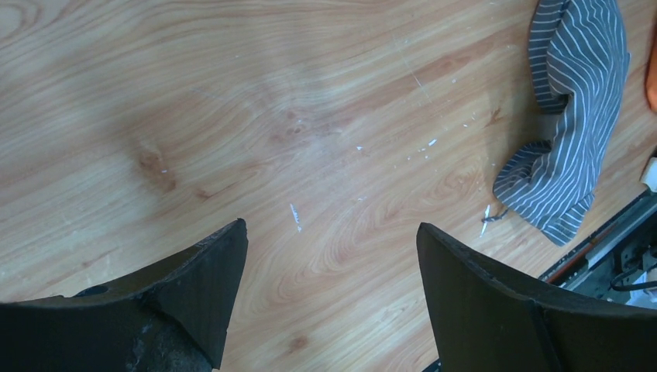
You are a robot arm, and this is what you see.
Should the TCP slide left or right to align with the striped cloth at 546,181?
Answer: The striped cloth at 546,181? right.
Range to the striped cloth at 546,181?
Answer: The striped cloth at 546,181 sits about 28.1 centimetres away.
